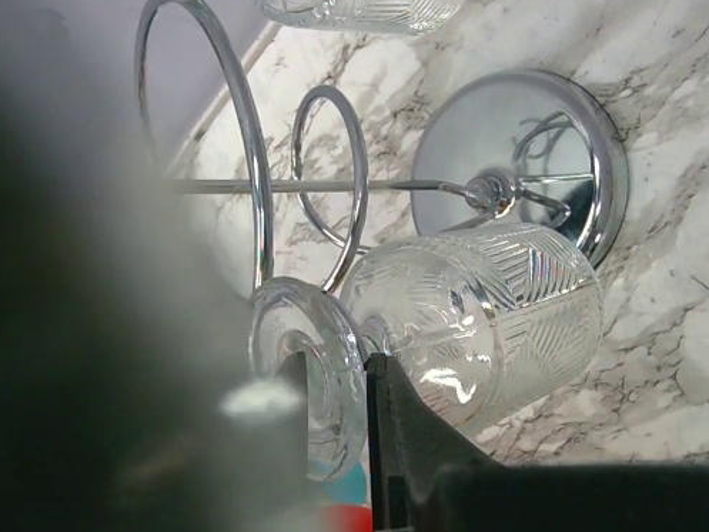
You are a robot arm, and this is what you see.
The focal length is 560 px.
Q1. Using depth, how far is pixel (651, 224) from pixel (412, 233), in millimetres? No need to be exact. Leave out the unit.
A1. 173

Q2. camera to pixel (651, 224) distance pls
Answer in millimetres. No need to be exact. Leave out the unit.
A2. 306

Q3. From this vantage point, how far off is pixel (323, 277), in millimetres? No need to be exact. Leave out the unit.
A3. 512

Q4. Please tell me the depth of pixel (584, 216) as seen from the camera. Answer in millimetres. No need to be exact. Leave out the unit.
A4. 314

Q5. From this vantage point, how far off is pixel (547, 370), in millimetres? No need to be exact. Leave out the unit.
A5. 176

